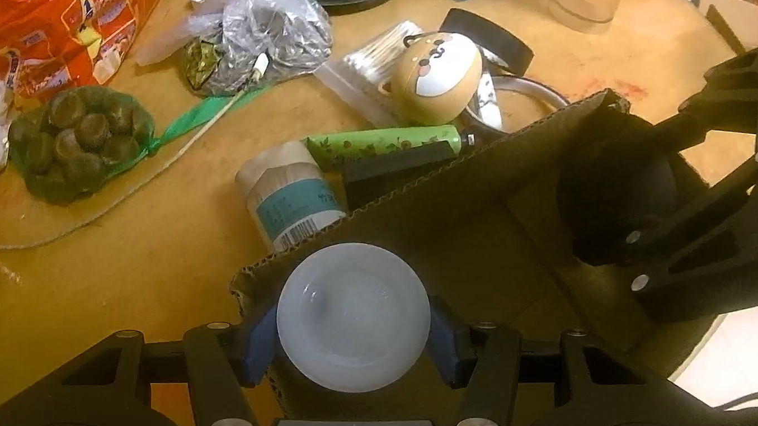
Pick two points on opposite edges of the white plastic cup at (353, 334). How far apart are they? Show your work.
Actual size ≈ 5.1 cm
Endpoints: (353, 243), (353, 393)
Size in pixels = 393 - 243 = 150 px
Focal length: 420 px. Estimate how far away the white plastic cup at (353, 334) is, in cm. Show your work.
Distance = focal length * actual size / size in pixels = 420 * 5.1 / 150 = 14.3 cm
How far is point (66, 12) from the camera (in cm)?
26.4
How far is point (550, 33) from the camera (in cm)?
34.2
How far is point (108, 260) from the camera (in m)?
0.263
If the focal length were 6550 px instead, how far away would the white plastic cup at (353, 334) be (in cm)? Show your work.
Distance = focal length * actual size / size in pixels = 6550 * 5.1 / 150 = 222.7 cm
